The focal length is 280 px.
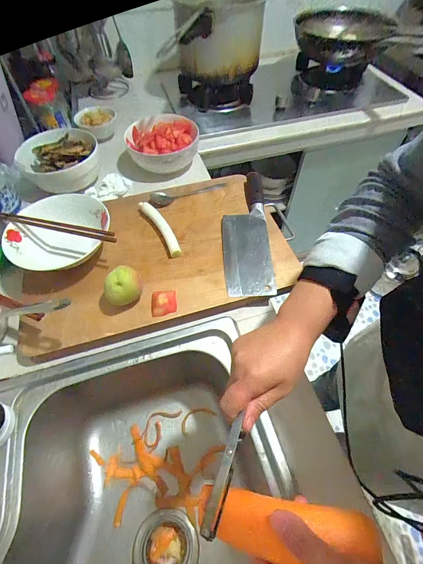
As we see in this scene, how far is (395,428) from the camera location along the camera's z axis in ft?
1.358

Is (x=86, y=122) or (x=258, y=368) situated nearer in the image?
(x=258, y=368)

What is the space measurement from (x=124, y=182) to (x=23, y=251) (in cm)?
28.8

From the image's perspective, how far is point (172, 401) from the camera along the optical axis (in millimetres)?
575

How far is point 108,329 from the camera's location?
445mm

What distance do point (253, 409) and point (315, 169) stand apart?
0.946 meters

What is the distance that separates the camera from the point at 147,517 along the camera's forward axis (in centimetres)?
49.0

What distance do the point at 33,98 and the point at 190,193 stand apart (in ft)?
1.482

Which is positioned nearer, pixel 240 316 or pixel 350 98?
pixel 240 316

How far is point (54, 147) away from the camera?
1.993 ft

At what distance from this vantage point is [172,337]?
458mm

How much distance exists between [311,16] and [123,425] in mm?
1181

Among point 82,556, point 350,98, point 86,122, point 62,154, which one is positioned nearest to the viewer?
point 82,556

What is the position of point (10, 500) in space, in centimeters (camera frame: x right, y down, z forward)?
(-25.6, 27.9, 35.5)

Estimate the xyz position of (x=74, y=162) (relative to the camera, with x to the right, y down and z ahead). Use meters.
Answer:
(-0.305, -0.267, 0.621)

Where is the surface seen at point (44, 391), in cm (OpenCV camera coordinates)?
(-25.1, 16.4, 41.8)

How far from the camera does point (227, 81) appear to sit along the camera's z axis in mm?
830

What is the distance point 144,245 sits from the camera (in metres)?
0.544

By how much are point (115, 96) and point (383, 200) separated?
99.7 centimetres

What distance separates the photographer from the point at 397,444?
0.409 m

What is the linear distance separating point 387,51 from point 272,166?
1.470 ft

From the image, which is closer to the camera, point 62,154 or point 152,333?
point 152,333

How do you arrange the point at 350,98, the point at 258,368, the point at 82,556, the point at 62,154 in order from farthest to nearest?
the point at 350,98 → the point at 62,154 → the point at 82,556 → the point at 258,368
